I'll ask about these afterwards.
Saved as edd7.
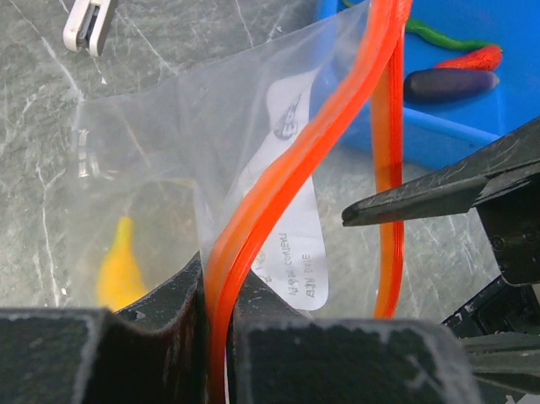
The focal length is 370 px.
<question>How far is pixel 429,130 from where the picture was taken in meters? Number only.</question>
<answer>0.399</answer>
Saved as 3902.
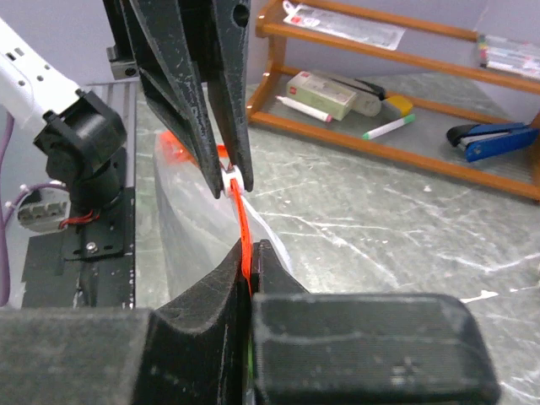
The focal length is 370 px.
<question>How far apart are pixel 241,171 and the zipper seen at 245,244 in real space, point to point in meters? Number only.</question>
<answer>0.056</answer>
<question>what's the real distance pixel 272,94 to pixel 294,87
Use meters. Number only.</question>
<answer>0.050</answer>
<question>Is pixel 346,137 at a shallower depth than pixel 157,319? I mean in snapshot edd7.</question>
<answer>no</answer>
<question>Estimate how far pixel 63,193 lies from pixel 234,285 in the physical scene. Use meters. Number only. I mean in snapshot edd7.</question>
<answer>0.350</answer>
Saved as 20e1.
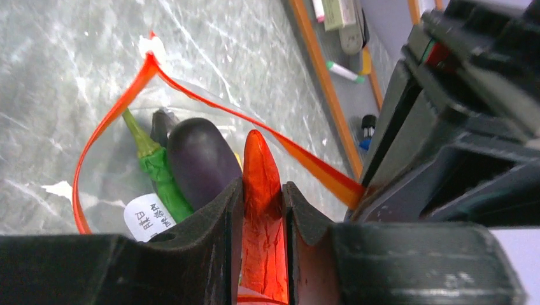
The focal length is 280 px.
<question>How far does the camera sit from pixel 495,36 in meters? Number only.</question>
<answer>0.073</answer>
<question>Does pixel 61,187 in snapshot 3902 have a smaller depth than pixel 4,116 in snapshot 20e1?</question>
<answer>no</answer>
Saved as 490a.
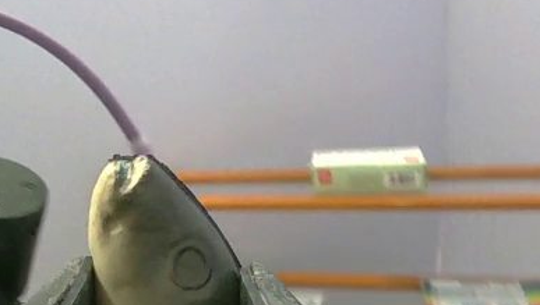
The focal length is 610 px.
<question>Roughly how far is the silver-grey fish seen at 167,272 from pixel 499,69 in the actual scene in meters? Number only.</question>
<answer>0.750</answer>
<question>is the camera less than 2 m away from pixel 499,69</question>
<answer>yes</answer>
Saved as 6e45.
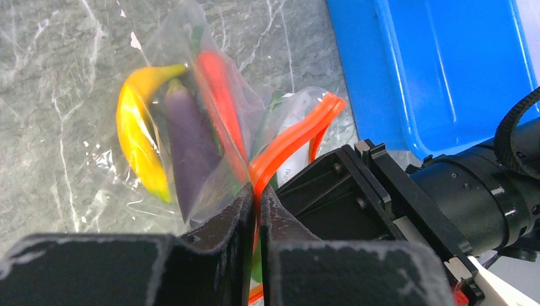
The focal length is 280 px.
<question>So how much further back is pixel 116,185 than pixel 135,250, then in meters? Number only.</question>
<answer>0.276</answer>
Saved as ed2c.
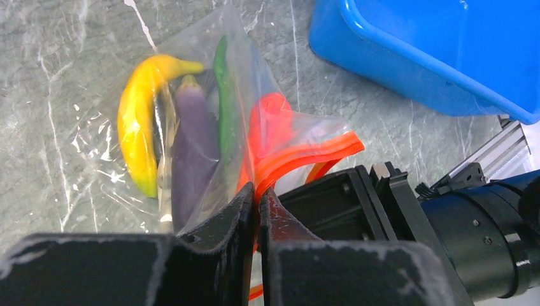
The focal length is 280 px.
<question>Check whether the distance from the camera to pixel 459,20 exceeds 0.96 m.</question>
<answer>no</answer>
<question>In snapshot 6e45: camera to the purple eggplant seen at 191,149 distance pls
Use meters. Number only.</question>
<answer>0.314</answer>
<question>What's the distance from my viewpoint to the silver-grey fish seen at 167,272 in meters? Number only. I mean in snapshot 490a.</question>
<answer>0.129</answer>
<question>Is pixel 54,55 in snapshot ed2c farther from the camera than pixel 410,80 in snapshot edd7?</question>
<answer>no</answer>
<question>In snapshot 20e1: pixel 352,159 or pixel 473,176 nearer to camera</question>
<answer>pixel 473,176</answer>
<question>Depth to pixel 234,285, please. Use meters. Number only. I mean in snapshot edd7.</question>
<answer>0.092</answer>
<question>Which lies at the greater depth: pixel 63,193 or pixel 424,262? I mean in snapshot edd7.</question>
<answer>pixel 424,262</answer>
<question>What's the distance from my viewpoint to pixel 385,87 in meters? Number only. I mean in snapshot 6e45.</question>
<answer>0.359</answer>
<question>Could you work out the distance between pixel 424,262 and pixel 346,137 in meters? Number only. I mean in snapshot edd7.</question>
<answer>0.190</answer>
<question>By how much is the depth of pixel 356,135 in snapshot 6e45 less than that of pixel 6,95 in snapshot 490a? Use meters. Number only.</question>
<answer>0.327</answer>
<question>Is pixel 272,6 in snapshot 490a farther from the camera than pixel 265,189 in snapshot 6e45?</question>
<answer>yes</answer>
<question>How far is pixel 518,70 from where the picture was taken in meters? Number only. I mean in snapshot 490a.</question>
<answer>0.774</answer>
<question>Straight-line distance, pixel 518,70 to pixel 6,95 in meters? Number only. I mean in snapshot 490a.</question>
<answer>0.644</answer>
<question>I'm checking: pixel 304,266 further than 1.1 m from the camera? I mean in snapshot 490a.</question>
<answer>no</answer>
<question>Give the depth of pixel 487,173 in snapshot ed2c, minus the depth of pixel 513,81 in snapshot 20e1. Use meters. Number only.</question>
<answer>0.500</answer>
